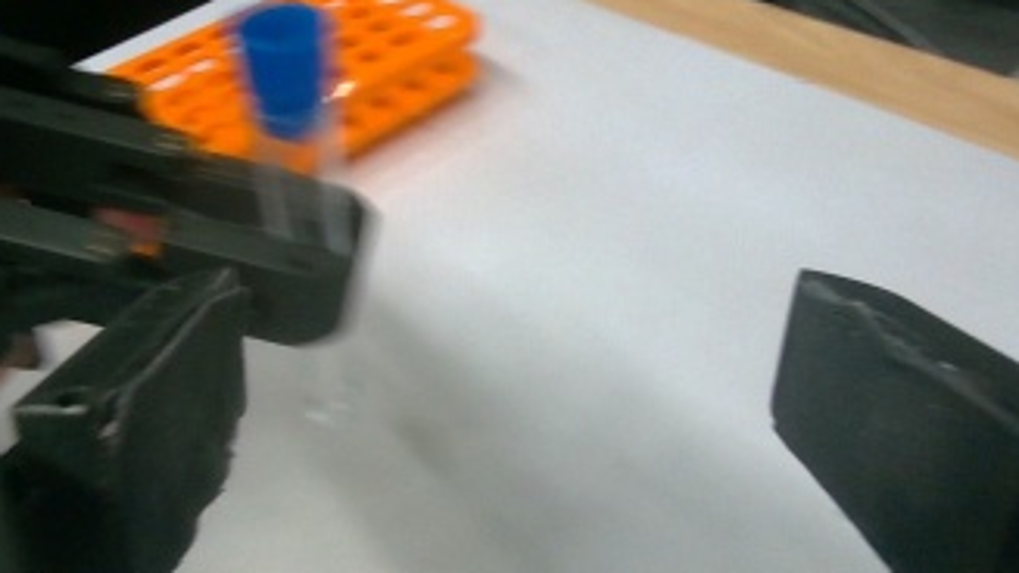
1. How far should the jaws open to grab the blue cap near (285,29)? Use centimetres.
About 1.2cm.
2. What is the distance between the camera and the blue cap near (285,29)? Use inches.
About 4.2in.
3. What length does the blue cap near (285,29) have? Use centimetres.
About 2.2cm.
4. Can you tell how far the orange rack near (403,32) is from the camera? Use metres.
About 0.370m.
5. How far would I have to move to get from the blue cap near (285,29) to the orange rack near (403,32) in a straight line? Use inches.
About 11.0in.
